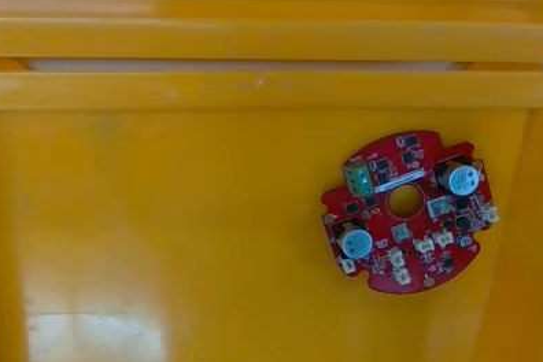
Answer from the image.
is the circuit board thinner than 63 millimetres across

No

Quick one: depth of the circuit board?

299 millimetres

